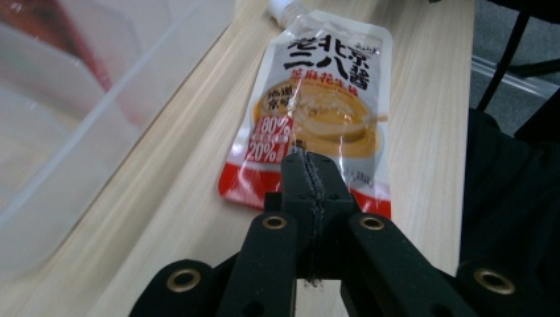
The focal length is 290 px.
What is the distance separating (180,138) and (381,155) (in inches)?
4.75

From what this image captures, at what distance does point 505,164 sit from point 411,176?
0.544 feet

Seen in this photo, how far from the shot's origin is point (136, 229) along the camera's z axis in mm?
144

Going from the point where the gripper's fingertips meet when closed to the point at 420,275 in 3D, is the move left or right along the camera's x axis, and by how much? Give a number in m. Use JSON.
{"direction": "right", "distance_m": 0.017}

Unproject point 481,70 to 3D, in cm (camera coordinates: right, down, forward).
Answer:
(83.2, -36.5, 117.6)

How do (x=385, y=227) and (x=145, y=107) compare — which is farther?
(x=145, y=107)

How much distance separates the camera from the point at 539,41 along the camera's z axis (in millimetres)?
1374

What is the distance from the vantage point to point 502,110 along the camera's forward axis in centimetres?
109.3

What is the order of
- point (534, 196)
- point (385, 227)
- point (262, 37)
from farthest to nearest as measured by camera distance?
point (534, 196) → point (262, 37) → point (385, 227)

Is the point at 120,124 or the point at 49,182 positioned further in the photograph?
the point at 120,124

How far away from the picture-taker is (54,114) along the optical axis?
0.531 ft

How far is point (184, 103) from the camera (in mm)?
181

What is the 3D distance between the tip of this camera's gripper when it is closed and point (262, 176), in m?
0.045

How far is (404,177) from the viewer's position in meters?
0.176

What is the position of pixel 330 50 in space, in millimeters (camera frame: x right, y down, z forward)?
(33, -71, 189)

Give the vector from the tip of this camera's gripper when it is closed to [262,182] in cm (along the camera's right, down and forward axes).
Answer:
(-1.9, 0.5, 4.0)

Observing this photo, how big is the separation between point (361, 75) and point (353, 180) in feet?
0.241

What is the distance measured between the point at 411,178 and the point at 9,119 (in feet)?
0.771

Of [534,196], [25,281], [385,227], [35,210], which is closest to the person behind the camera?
[385,227]

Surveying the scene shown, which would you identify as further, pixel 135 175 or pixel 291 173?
pixel 135 175

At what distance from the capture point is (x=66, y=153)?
10.5 centimetres

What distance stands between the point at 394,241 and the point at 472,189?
0.250 metres

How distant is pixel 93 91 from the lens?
132 mm

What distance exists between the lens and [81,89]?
0.134 meters

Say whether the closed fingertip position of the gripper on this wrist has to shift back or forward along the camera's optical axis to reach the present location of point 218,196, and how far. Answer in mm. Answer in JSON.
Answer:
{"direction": "forward", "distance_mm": 43}

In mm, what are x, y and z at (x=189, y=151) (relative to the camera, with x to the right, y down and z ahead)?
(-53, -4, 167)

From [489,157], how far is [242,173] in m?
0.253
